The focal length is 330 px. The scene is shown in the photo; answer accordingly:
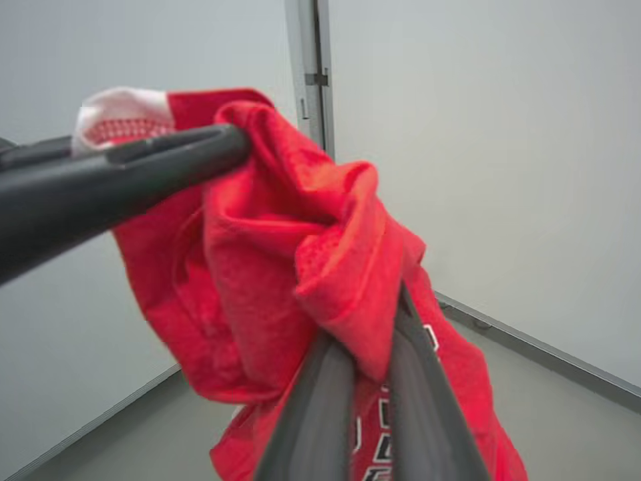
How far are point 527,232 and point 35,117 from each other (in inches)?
25.63

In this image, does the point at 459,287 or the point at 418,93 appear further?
the point at 459,287

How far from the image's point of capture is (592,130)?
37.4 centimetres

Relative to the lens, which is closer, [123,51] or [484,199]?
[123,51]

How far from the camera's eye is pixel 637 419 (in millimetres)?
495

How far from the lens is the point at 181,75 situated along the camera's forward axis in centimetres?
44.0

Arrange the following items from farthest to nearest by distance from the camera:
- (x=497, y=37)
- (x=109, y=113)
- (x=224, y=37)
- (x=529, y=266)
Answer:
1. (x=529, y=266)
2. (x=224, y=37)
3. (x=497, y=37)
4. (x=109, y=113)

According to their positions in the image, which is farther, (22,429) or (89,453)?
(89,453)

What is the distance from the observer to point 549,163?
427 mm

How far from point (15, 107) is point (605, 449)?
0.91 metres

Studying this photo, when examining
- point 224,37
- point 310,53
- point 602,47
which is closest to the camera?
point 602,47

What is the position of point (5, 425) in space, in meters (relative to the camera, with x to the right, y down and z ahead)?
(-0.406, 0.239, 0.442)

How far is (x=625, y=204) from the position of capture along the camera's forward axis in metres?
0.38

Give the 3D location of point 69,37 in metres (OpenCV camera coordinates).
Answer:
(-0.259, -0.209, 0.352)

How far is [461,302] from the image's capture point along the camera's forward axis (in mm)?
643

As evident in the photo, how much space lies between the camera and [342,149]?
2.313 ft

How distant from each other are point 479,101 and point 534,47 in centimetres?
9.6

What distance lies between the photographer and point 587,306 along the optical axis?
463 millimetres

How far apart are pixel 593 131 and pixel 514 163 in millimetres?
107

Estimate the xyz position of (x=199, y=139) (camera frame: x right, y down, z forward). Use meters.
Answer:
(-0.032, -0.027, 0.091)

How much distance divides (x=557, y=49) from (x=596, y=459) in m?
0.62

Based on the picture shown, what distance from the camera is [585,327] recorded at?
1.571ft

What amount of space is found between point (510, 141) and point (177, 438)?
0.71m
